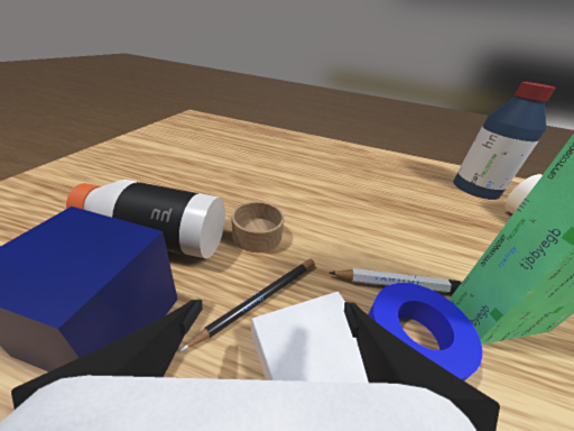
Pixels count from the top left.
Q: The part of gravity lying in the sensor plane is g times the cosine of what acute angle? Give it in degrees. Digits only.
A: 36
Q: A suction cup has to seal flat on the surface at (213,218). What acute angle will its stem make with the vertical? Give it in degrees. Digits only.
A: 90
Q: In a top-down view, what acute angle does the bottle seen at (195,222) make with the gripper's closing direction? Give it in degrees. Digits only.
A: 9
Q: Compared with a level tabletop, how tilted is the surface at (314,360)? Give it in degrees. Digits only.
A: 0
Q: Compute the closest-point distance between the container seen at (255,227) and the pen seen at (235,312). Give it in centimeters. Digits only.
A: 2.9
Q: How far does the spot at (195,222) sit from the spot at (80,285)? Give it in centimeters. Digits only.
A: 7.7
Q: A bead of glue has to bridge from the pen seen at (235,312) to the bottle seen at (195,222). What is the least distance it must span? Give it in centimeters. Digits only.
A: 4.5
